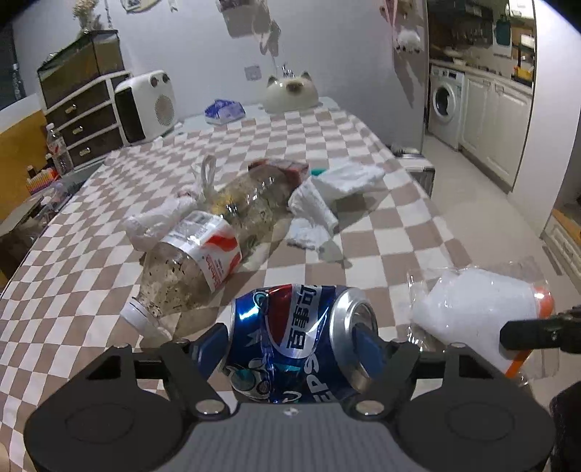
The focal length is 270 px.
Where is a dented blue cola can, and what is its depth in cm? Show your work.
Pixel: (291, 349)
Opposite edges: (229, 341), (354, 346)
Size in pixels = sqrt((354 - 229)**2 + (346 - 341)**2) = 125 px
Actual size ~ 6.5 cm
Depth = focal length * actual size / size in pixels = 270 * 6.5 / 125 = 14.0 cm
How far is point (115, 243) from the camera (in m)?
0.34
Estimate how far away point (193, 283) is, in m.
0.22
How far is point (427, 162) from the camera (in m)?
0.87
